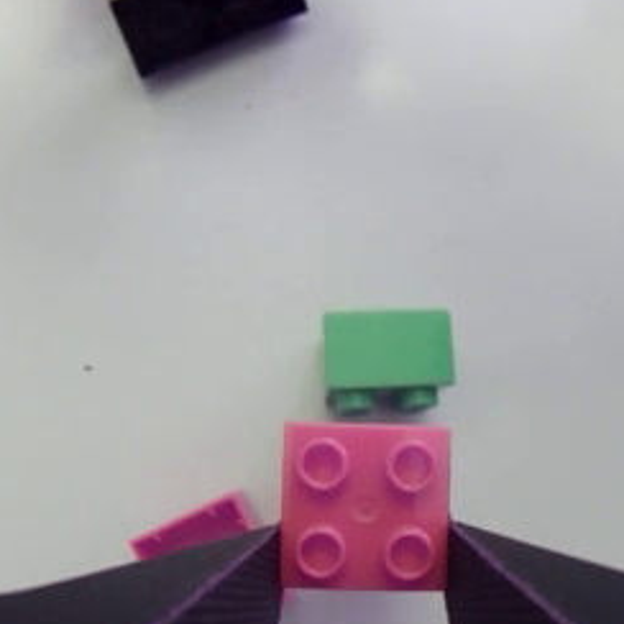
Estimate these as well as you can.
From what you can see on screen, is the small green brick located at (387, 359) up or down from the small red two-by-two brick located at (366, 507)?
Up.
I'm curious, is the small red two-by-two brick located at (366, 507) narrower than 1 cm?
No.
